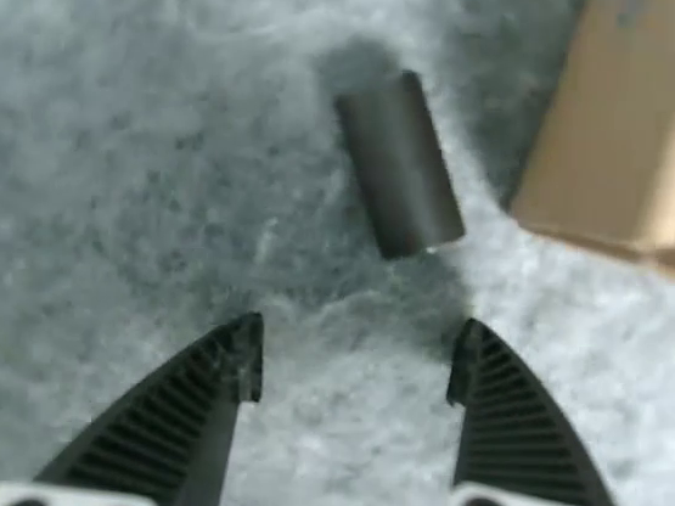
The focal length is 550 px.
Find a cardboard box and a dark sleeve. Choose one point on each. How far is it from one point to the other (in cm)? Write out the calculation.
Cardboard box: pixel (614, 118), depth ≈ 8.7 cm
Dark sleeve: pixel (398, 162), depth ≈ 10.7 cm
Offset in the image plane ≈ 3.1 cm
Depth offset = 10.7 - 8.7 = 2.0 cm
Total distance = sqrt(offset in the image plane^2 + depth offset^2) = sqrt(3.1^2 + 2.0^2) = 3.7 cm
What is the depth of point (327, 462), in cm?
12.3
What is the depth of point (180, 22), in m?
0.12
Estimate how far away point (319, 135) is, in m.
0.12
